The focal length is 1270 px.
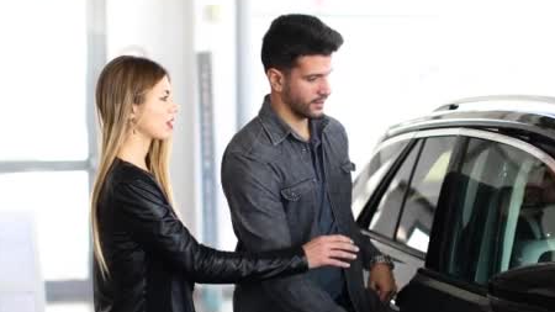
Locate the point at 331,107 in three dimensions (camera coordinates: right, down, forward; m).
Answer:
(0.41, -0.37, 9.68)

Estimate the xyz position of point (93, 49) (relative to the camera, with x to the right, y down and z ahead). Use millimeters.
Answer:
(-1366, -786, 9378)

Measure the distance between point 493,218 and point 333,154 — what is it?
448mm

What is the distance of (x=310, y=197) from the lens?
9.85ft

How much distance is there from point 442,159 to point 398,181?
0.33 meters

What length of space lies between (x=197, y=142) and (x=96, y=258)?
6325 mm

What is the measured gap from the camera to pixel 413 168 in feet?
11.3

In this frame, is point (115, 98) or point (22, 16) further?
point (22, 16)

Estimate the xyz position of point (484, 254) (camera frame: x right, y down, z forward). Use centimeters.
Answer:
(46, 22, 283)

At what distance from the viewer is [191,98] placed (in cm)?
919

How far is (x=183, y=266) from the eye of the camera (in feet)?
8.94

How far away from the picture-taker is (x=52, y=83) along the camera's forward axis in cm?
938

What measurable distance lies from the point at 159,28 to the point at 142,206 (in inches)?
265

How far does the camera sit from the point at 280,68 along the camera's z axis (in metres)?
2.97

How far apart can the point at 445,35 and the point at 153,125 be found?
7123 millimetres

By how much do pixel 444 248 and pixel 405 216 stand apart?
438 mm

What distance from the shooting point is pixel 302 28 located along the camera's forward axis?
2952mm

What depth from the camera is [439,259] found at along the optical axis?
3005mm

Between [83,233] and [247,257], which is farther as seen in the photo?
[83,233]

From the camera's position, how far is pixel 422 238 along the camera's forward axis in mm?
3216

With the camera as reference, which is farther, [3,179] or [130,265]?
[3,179]
